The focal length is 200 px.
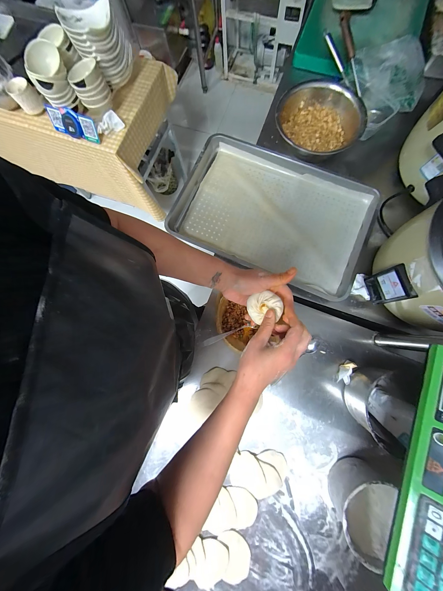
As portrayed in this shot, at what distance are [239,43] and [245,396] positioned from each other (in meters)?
2.766

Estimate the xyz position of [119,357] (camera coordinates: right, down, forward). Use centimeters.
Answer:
(-10.2, 6.2, 20.8)

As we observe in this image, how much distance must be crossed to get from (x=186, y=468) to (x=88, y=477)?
0.545 feet

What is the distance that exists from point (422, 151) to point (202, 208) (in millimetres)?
644

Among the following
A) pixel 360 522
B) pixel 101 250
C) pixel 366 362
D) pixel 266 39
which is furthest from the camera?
pixel 266 39

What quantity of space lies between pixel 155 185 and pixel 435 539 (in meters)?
1.793

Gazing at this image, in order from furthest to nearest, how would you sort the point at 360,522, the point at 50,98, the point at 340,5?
the point at 50,98 → the point at 340,5 → the point at 360,522

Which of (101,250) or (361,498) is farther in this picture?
(361,498)

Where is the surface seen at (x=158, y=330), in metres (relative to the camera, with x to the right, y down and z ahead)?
(-0.079, 0.044, 0.259)

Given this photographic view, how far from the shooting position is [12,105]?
915 mm

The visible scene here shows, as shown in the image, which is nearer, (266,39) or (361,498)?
(361,498)

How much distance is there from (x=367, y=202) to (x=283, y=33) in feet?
5.546

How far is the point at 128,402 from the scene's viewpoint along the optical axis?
0.206 metres

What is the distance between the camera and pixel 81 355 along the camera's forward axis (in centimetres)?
18.0

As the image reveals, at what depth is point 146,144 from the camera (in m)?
1.004

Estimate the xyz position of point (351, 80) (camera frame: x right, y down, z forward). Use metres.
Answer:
(0.448, -0.737, 0.682)

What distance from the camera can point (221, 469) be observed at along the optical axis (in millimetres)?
288

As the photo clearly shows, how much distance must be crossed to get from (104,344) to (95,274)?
7.4cm

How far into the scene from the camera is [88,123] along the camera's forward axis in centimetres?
82.7

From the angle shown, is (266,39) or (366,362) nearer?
(366,362)

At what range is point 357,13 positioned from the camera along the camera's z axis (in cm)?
69.8

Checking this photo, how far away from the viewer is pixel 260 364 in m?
0.301

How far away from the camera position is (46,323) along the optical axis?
165 millimetres
